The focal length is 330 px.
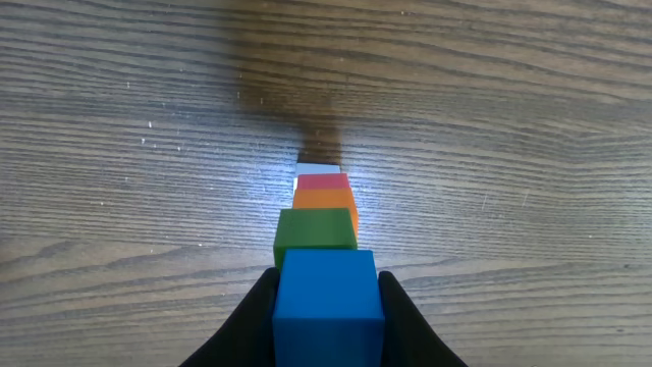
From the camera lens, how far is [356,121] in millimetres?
191

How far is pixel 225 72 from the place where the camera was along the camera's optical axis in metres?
0.18

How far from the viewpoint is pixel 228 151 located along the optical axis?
196mm

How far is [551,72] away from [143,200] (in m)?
0.25

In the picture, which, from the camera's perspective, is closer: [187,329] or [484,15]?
[484,15]

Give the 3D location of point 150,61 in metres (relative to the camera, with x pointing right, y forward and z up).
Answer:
(-0.093, 0.177, 0.067)

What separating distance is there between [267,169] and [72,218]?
0.13m

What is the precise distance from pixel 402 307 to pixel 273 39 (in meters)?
0.15

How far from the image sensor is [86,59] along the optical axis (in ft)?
0.58

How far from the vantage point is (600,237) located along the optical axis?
0.22 m

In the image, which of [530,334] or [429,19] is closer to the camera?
[429,19]

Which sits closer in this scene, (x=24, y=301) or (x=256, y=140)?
(x=256, y=140)

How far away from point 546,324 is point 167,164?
0.29 m

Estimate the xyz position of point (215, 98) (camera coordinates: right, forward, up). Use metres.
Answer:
(-0.060, 0.185, 0.049)

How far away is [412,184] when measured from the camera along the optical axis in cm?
20.6

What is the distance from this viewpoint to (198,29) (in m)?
0.17

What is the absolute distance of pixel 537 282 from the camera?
0.775 ft

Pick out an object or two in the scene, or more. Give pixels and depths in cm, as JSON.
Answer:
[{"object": "wooden table", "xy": [123, 153], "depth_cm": 19.4}, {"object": "blue cube", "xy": [328, 307], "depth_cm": 7.7}]
